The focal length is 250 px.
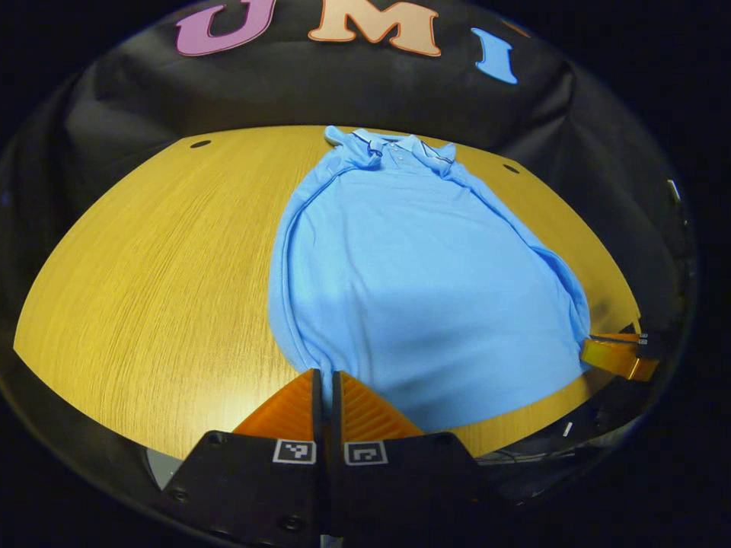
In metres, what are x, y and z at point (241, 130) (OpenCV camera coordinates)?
(-0.314, -0.448, 0.486)

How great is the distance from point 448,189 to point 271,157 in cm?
29.5

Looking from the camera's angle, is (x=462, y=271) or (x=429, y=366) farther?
(x=462, y=271)

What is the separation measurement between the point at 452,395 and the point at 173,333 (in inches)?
8.32

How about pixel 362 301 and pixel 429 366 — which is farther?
pixel 362 301

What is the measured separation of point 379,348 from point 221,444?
0.123m

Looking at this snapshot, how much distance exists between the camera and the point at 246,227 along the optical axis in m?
0.221

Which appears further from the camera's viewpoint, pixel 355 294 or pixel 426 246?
pixel 426 246

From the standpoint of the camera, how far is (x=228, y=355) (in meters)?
0.137

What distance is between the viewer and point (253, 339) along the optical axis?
0.491ft

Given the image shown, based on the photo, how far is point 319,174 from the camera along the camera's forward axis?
0.976 ft

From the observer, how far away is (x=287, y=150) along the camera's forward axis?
1.246ft

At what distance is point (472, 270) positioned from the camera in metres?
0.226

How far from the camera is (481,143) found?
60.1 centimetres

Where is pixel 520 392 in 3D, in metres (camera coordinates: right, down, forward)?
(0.134, 0.108, 0.149)

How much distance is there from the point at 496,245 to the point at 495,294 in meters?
0.086

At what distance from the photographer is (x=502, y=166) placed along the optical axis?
20.84 inches

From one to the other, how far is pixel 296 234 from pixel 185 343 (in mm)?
151

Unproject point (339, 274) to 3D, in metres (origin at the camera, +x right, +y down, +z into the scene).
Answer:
(-0.021, 0.000, 0.197)

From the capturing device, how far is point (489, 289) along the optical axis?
0.213m

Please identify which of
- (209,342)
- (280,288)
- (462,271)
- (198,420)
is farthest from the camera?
(462,271)

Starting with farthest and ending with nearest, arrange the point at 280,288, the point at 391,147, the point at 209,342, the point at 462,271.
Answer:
the point at 391,147 → the point at 462,271 → the point at 280,288 → the point at 209,342

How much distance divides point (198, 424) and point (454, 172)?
480 mm
